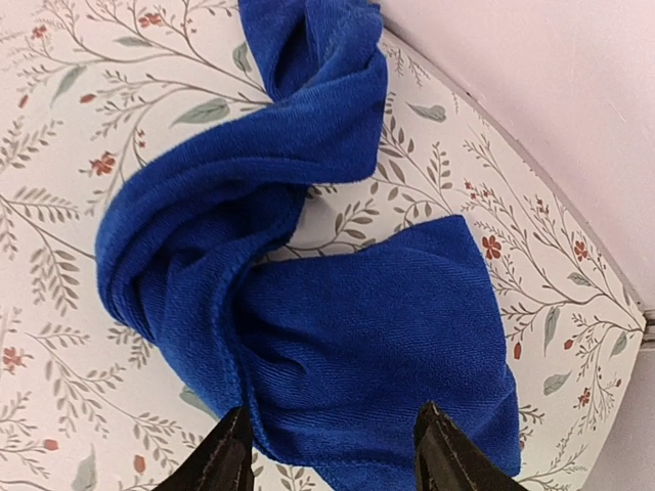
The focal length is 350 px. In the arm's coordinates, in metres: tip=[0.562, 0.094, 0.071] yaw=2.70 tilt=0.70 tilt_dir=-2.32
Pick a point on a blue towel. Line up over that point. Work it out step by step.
Blue towel: at (335, 345)
Where the gripper would land: (305, 390)
Offset right in the picture: about 0.013 m
Offset up in the picture: about 0.020 m
Picture right, in the arm's axes = (cos(yaw), sin(yaw)) = (cos(2.70), sin(2.70)) = (-0.904, 0.427)
Picture up, in the arm's axes = (-sin(yaw), cos(yaw)) = (-0.427, -0.904)
Move = offset right * picture right + offset up * picture up = 0.013 * (-0.904, 0.427) + 0.020 * (-0.427, -0.904) = (-0.020, -0.013) m
Target = tip + move = (0.562, 0.094) + (-0.020, -0.013) = (0.542, 0.081) m
Distance to move = sqrt((-0.020)^2 + (-0.013)^2) = 0.024 m
Lined up before the move (within 0.02 m)? 0.024 >= 0.02, so no
